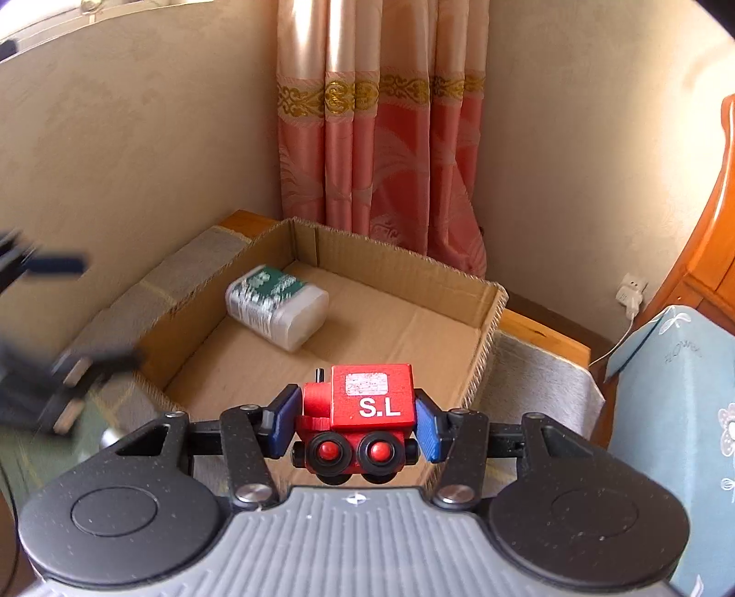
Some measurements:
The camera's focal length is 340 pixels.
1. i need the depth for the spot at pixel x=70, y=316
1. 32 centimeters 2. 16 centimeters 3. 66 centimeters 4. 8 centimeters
1.
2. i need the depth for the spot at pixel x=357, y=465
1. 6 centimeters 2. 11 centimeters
2.
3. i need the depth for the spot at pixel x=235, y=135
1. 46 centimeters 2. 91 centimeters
1.
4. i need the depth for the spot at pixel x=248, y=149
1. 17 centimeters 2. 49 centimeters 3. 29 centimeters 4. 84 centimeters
2.
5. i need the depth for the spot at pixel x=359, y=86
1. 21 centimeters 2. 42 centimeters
2.
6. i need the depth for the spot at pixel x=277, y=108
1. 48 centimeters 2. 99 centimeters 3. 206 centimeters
1.
